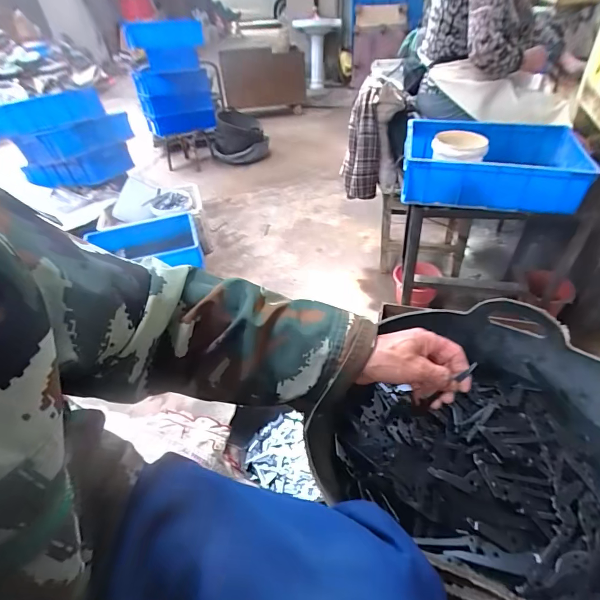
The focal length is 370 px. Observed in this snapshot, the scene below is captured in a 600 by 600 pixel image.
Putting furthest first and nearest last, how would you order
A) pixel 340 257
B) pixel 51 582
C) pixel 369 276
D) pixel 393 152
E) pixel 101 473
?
pixel 340 257
pixel 369 276
pixel 393 152
pixel 101 473
pixel 51 582

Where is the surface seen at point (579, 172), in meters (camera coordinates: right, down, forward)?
(0.768, -0.350, 0.965)

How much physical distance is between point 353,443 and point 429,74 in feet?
4.83

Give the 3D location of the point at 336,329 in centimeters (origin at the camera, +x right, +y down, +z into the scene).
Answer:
(4.0, 3.2, 39.2)

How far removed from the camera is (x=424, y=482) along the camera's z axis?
43.2cm

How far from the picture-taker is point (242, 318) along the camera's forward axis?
0.38 meters

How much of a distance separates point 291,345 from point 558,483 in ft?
1.18

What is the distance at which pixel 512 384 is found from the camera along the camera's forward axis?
54.3cm

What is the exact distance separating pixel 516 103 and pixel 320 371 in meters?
1.44

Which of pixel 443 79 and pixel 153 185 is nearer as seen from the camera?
pixel 443 79

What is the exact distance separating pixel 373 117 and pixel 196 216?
1301 mm

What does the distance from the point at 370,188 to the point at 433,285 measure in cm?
51.6

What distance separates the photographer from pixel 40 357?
201mm

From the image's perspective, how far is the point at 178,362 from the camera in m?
0.39

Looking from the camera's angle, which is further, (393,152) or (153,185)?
(153,185)

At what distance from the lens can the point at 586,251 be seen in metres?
1.39

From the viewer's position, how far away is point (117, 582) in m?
0.27

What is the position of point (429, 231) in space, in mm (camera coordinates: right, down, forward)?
(825, -431, 2280)

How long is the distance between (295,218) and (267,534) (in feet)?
8.40

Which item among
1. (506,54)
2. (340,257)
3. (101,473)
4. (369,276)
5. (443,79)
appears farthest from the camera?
(340,257)

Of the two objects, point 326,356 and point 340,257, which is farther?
point 340,257

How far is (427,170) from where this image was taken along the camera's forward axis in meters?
1.09

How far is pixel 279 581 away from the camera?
0.23 m
